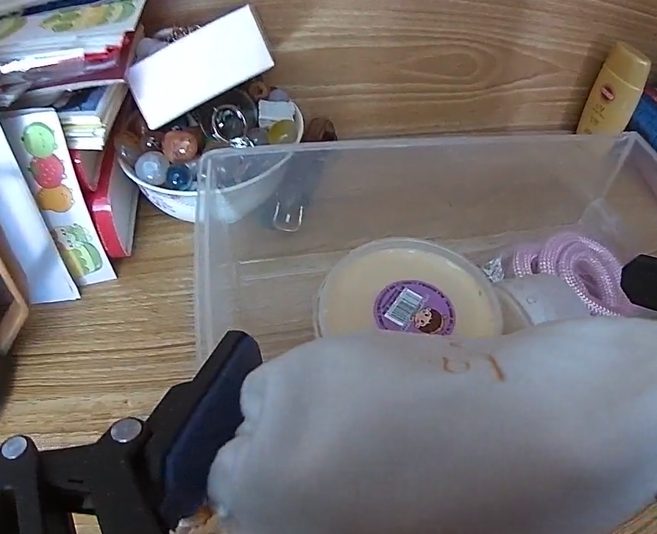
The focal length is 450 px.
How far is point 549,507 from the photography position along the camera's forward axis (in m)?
0.063

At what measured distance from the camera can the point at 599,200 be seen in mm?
267

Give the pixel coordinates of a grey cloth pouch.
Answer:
(475, 466)

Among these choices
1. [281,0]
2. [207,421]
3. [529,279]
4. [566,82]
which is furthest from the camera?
[566,82]

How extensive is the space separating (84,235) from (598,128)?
0.386 metres

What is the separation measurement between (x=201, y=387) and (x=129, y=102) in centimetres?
17.7

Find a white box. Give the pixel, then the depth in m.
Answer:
(203, 68), 0.198 m

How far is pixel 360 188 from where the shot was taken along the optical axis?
0.225 metres

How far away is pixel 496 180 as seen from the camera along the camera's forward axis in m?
0.235

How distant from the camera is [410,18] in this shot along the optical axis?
26.7cm

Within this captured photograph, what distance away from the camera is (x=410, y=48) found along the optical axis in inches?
11.22

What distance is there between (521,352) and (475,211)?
18.5 centimetres

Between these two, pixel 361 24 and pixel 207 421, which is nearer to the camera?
pixel 207 421

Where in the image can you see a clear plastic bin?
[254,171]

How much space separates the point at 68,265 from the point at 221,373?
16.8 centimetres

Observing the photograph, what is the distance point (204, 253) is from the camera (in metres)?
0.160

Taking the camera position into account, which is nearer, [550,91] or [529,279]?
[529,279]

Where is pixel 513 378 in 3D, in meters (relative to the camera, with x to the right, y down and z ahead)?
(0.034, 0.022, 0.078)

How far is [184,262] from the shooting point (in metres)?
0.249

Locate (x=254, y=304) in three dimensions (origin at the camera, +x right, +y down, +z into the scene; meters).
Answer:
(-0.039, 0.020, 0.235)
